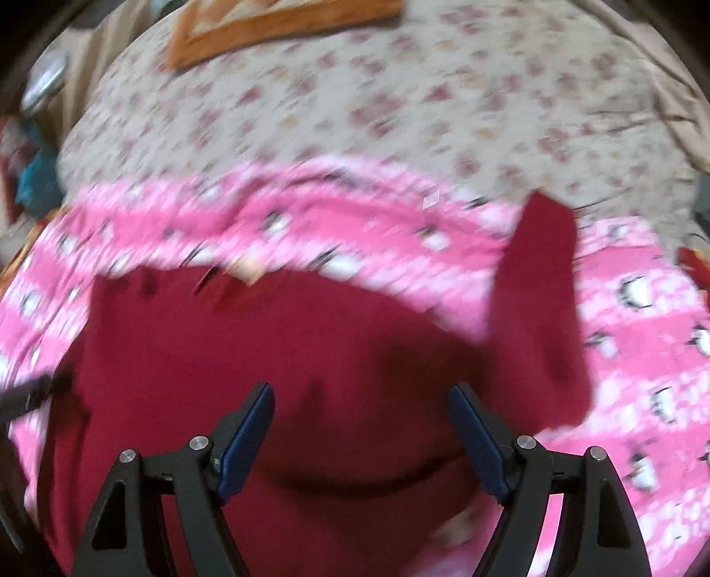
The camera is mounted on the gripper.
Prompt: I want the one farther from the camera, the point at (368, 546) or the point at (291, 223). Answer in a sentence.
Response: Of the point at (368, 546) and the point at (291, 223), the camera is farther from the point at (291, 223).

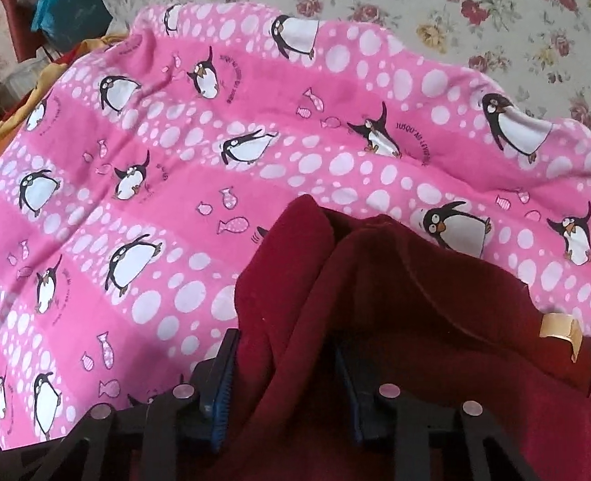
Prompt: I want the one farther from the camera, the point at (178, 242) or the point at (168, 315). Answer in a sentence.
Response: Of the point at (178, 242) and the point at (168, 315), the camera is farther from the point at (178, 242).

